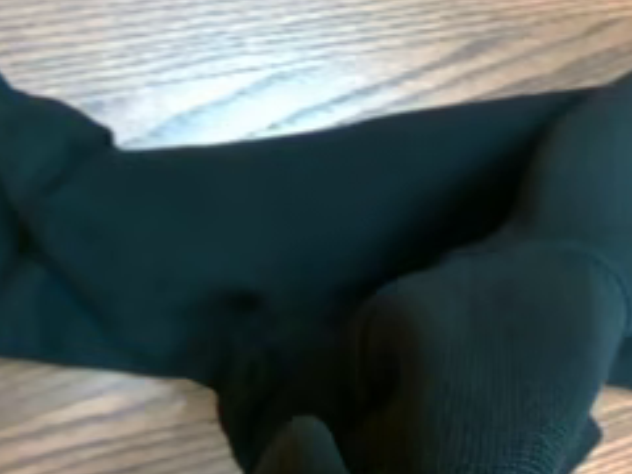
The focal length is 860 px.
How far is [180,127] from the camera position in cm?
37.6

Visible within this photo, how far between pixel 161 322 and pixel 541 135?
0.616 ft

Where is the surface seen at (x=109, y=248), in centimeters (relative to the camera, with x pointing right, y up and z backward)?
(-7.8, -0.4, -34.6)

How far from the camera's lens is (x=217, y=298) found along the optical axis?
1.171 feet

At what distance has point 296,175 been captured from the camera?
36.8cm

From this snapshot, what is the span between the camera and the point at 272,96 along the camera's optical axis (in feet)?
1.26

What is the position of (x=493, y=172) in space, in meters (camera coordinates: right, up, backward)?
(0.082, 0.029, -0.384)

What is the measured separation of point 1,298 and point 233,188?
0.10m

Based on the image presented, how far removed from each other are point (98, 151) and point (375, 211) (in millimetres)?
115

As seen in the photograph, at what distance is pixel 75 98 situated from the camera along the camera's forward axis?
368 mm

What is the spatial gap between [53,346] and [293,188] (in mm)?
111

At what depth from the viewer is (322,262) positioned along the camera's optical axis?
365 mm

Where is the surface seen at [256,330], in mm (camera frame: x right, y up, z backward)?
(-23, -38, -360)

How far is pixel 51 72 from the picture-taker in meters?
0.37

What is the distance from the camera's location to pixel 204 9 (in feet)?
1.26

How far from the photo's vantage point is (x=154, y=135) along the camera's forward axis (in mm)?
373

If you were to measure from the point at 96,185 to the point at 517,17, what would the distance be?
21.5 centimetres

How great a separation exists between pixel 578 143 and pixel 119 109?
0.20 meters
